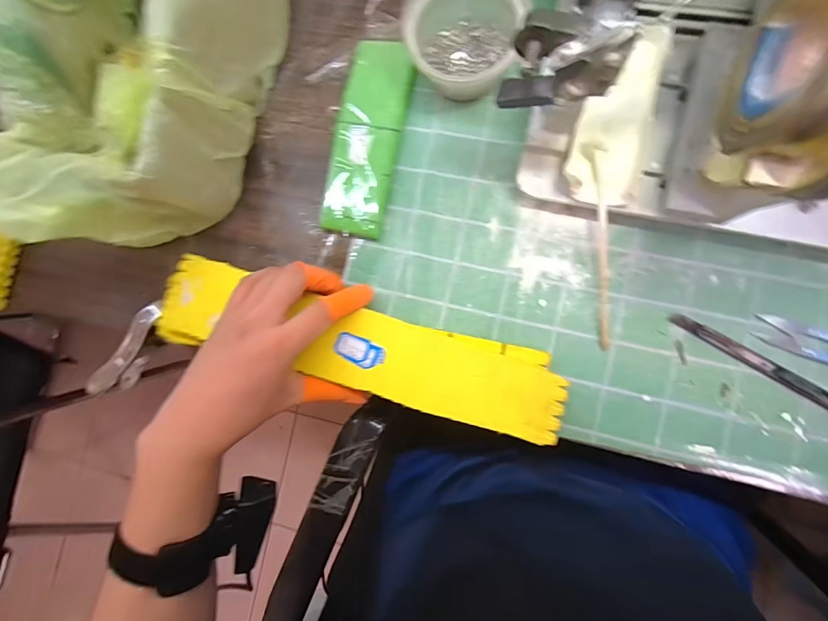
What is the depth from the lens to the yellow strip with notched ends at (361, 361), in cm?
31.8
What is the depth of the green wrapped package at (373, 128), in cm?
34.6
